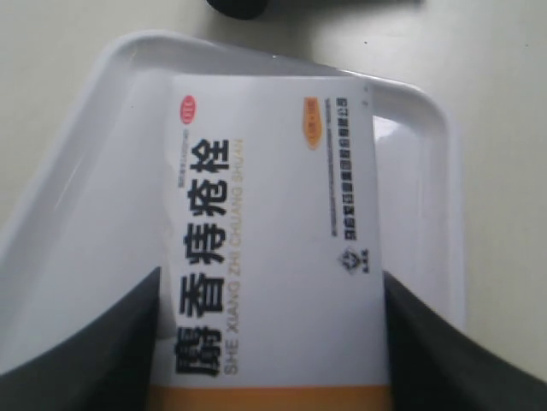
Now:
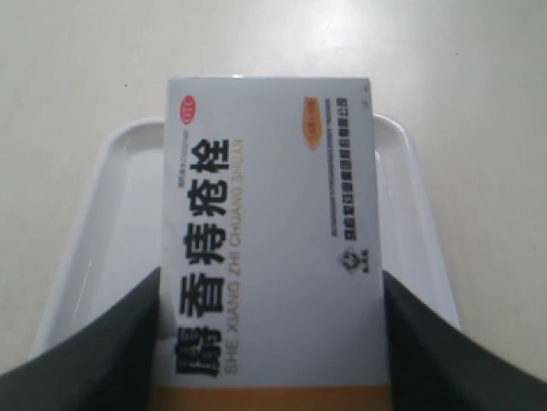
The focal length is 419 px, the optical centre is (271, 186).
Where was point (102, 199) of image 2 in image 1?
[93, 115]
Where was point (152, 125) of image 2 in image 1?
[167, 40]
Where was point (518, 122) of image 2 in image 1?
out of view
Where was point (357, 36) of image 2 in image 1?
out of view
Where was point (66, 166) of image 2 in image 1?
[58, 64]
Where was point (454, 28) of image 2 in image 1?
[529, 11]
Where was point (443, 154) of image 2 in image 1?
[487, 154]
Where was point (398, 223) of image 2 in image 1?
[423, 221]
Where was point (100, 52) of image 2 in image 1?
out of view
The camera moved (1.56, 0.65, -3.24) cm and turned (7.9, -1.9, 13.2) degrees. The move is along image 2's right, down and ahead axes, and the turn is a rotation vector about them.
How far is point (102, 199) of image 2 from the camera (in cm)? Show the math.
In image 1: (93, 115)
Lens distortion: small
With the camera's turn undone = (93, 115) rotated by (-7.9, 1.9, -13.2) degrees = (106, 213)
Shift in y = 213 - 199 = 14 px
Pixels from centre = 213 - 186 = 27 px
Depth = (focal length * move down - pixels from centre * move ahead) / shift = (419 * 0.65 - 27 * (-3.24)) / 14 = (272.35 - (-87.48)) / 14 = 359.83 / 14 = 25.7 cm
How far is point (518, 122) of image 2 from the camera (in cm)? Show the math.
In image 1: out of view, so can't triangulate
Depth ~ 26.9 cm
